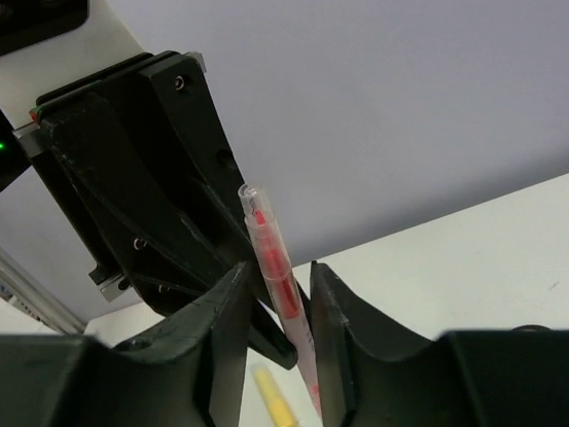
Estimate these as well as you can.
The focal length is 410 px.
### If you stretched a string from the surface at [448, 246] straight to the surface at [526, 133], how long would it be (mm)? A rough figure will do. Don't use digits.
Two hundred nineteen millimetres

### What's the depth to the surface at [251, 401] (mm)? A rough figure will do. Don't use digits.
Five hundred fifty-three millimetres

### Of the surface at [150, 40] and the surface at [350, 185], which lies nearer to the camera?
The surface at [150, 40]

### What distance is the surface at [326, 33] from the camera at (mm)? A rough figure will do. Don't use digits.
Five hundred thirty-two millimetres

### distance from camera to the surface at [448, 246] (mm)? A rough figure will do. Don't use digits.
Six hundred thirty-four millimetres

### What distance is the surface at [526, 133] from the camera at (mm)? A rough figure will do. Don't use digits.
Six hundred forty millimetres

### Tell me how far it is between the surface at [251, 401] and the surface at [350, 185]. [mm] A rough figure will do. Don't use digits.
Three hundred sixty-two millimetres

### Tell me how far into the scene the surface at [366, 98] sits, measured from the camera. [mm] A rough figure will do. Don't use digits.
Five hundred eighty-eight millimetres

